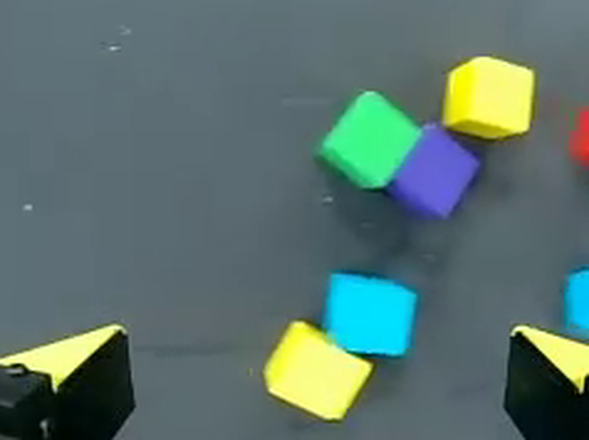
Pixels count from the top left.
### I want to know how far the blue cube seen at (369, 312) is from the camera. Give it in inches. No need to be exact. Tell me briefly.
The z-distance from the camera to the blue cube seen at (369, 312) is 8 in.

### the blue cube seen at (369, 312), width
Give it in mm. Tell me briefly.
The width of the blue cube seen at (369, 312) is 39 mm.

